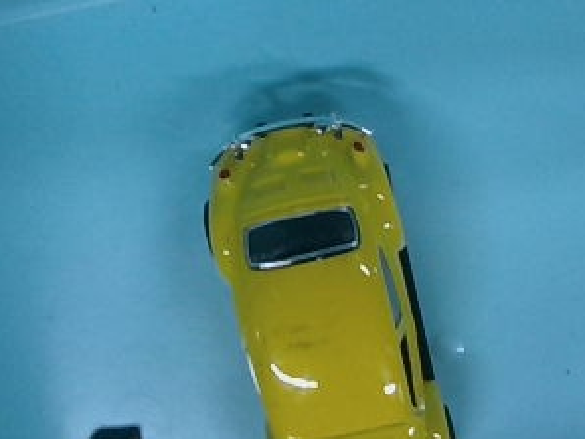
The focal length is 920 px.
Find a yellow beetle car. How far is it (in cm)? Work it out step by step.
Position in the image: (303, 228)
Endpoints: (244, 343), (416, 299)
Apparent size = √((416 - 244)² + (343 - 299)²) = 178 px
Physical size ≈ 3.9 cm
Distance from the camera = focal length × physical size / apparent size = 920 × 3.9 / 178 = 20.2 cm
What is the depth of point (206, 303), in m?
0.236
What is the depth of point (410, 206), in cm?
23.0
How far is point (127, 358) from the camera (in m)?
0.239
